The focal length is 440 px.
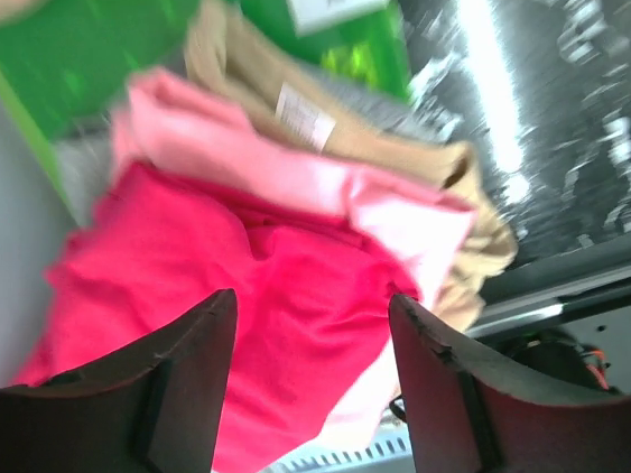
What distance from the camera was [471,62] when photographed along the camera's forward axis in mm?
257

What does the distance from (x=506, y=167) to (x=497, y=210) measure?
30mm

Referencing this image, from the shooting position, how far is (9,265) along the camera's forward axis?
278 mm

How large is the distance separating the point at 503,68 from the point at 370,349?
0.593 ft

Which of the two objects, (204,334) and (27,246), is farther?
(27,246)

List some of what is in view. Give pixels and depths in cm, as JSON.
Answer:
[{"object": "small white label", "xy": [300, 114], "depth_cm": 21.5}, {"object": "crimson-pink t-shirt", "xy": [261, 321], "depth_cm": 23.5}, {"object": "light pink t-shirt", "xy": [295, 182], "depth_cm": 21.8}, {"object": "tan t-shirt", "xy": [351, 137], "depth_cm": 22.0}, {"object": "sheet", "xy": [71, 75], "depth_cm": 26.9}]

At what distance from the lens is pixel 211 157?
21.3 cm

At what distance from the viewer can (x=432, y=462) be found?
0.096 m

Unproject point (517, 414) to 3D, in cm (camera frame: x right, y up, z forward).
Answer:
(2.7, -2.3, 5.6)

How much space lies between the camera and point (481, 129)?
0.898ft

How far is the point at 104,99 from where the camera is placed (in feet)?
0.900

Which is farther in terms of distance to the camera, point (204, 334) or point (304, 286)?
point (304, 286)

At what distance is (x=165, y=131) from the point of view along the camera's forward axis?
0.674 ft

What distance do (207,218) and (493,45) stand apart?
18.9cm

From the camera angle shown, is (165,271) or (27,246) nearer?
(165,271)

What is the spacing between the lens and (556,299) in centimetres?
33.1

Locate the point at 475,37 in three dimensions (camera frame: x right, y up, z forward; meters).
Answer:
(0.092, 0.114, 0.251)

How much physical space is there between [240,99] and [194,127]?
2.8 centimetres
